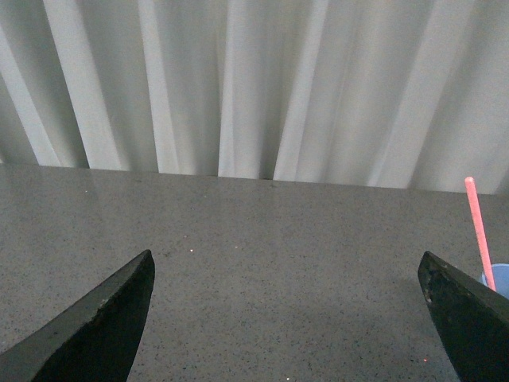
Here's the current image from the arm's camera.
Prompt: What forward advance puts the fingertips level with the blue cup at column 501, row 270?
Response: 17.1 cm.

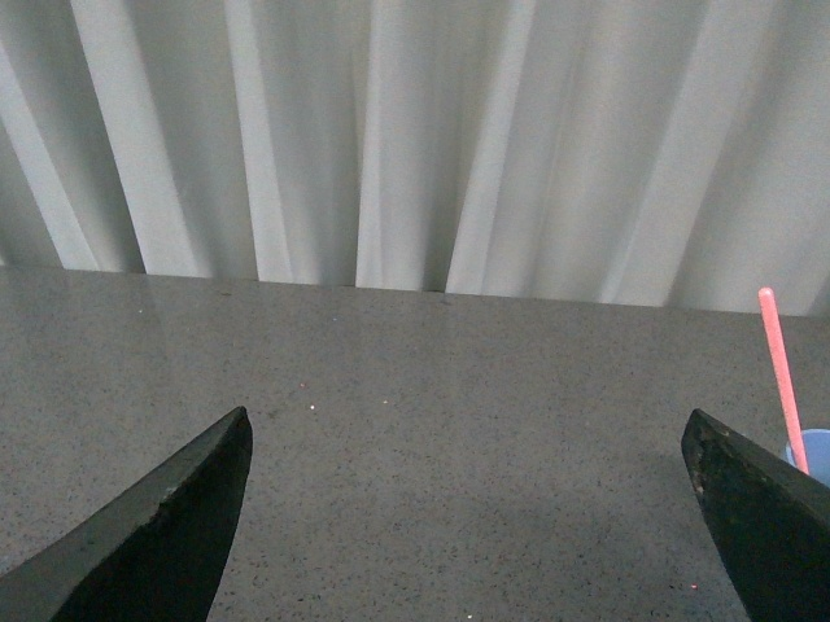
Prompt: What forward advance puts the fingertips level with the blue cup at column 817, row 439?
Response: 17.2 cm.

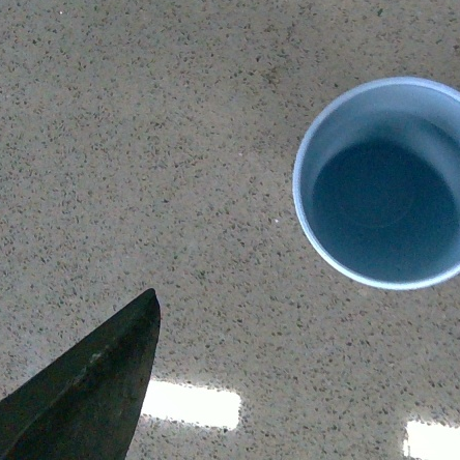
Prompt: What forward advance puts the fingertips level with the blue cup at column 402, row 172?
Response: 15.3 cm.

